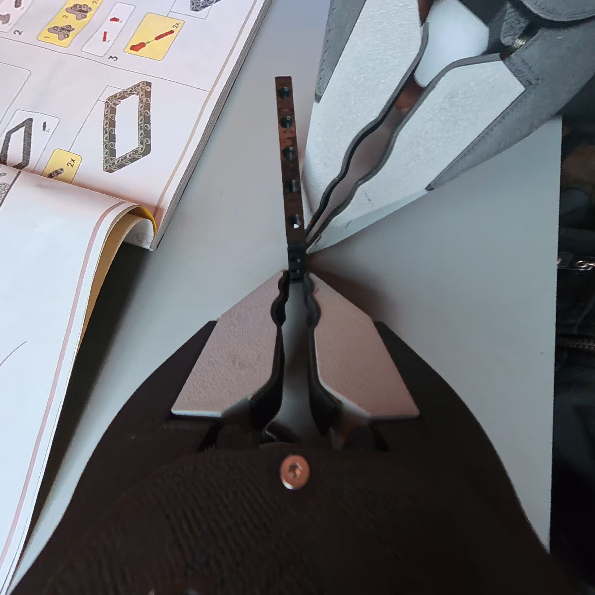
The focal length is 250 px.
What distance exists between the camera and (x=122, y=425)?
61mm

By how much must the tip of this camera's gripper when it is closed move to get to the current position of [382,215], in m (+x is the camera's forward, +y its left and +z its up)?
(-0.033, -0.041, 0.024)

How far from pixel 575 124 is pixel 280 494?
30.8 cm

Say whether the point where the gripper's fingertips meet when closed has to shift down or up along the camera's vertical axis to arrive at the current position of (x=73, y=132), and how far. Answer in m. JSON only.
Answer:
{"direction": "up", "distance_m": 0.095}

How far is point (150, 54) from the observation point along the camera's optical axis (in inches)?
7.17

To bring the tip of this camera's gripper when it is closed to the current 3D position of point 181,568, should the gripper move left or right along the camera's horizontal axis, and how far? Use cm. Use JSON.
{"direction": "left", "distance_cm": 1.8}

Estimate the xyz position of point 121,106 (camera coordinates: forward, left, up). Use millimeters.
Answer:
(172, 122, 132)

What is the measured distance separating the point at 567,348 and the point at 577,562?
0.339 ft

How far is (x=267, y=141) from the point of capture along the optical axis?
0.17 m

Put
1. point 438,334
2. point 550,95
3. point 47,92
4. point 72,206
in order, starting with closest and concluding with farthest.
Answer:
point 550,95, point 72,206, point 438,334, point 47,92

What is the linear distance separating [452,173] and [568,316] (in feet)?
0.45

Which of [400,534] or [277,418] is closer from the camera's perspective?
[400,534]

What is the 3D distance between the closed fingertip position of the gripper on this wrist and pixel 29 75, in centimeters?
23.7

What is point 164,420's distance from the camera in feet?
0.21

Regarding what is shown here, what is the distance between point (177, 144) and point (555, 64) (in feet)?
0.61

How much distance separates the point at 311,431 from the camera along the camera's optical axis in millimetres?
137

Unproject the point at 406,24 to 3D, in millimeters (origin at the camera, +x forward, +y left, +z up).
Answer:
(86, -38, 94)

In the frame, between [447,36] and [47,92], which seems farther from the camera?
[47,92]

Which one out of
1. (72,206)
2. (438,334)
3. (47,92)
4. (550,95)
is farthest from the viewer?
(47,92)

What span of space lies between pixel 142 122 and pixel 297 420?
0.711 feet

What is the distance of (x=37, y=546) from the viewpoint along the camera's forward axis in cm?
12.4

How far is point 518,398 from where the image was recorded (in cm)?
14.1

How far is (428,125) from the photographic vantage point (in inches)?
3.80

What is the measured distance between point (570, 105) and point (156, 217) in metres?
0.29

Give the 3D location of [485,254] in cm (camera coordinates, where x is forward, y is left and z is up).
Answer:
(15.8, -11.9, 2.7)

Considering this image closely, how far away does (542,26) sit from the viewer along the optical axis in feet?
0.26
